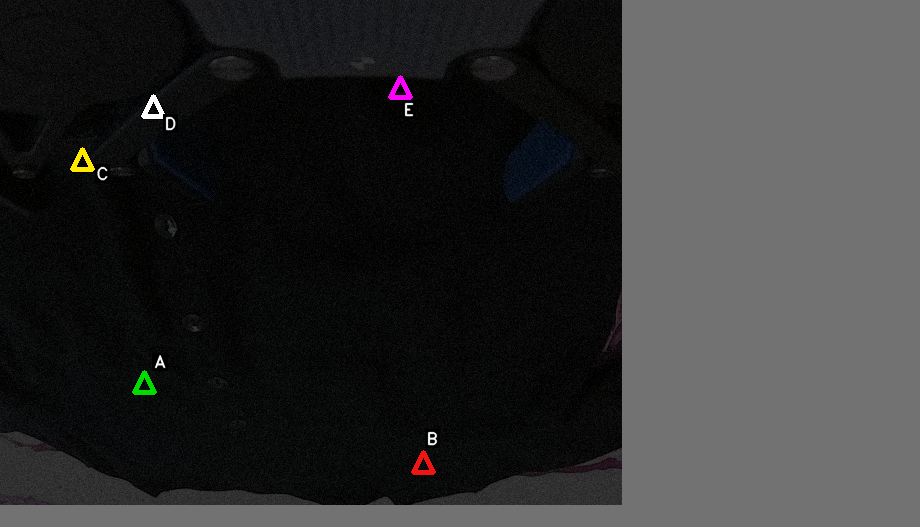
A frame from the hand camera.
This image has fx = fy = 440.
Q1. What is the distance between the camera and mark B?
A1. around 30.5 cm

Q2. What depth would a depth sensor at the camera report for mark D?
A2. around 7.5 cm

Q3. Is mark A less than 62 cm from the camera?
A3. yes

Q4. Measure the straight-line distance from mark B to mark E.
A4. around 27.8 cm

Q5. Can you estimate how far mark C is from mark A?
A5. around 15.4 cm

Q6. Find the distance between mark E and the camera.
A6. around 14.2 cm

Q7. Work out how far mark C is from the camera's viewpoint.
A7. around 17.0 cm

